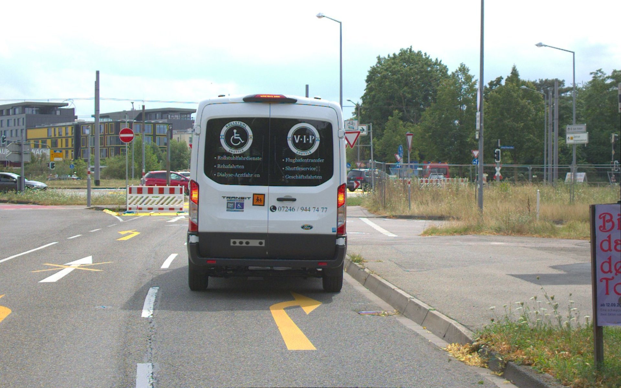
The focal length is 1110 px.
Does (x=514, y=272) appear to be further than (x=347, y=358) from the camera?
Yes

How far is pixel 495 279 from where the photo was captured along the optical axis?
14841mm

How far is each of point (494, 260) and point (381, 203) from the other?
25173 millimetres

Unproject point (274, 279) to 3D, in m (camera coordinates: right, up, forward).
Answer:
(-0.43, -1.14, 14.12)

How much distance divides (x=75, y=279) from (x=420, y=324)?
608 centimetres

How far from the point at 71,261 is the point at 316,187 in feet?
23.4

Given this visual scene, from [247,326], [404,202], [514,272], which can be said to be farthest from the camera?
[404,202]

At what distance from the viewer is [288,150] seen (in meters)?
13.1

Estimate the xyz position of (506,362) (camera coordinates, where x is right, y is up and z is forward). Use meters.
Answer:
(1.54, -1.32, 8.58)

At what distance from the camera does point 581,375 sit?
7714mm

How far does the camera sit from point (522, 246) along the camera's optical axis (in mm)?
21288

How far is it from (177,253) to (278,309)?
25.9 feet

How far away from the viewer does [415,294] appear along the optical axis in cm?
1317

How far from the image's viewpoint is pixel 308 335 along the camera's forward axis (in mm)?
10701

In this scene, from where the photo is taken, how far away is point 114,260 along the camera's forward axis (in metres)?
18.9

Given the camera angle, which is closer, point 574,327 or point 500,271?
point 574,327

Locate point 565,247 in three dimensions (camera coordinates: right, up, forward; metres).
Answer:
(4.97, -1.11, 21.40)

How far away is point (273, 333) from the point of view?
35.4 feet

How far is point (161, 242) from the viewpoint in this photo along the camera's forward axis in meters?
23.4

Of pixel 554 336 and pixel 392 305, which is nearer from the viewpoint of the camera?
pixel 554 336

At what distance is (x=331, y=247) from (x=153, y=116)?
38.5 meters

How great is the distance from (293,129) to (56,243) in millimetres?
11874

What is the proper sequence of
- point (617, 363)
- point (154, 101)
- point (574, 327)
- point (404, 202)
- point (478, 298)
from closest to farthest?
point (617, 363) < point (574, 327) < point (478, 298) < point (404, 202) < point (154, 101)
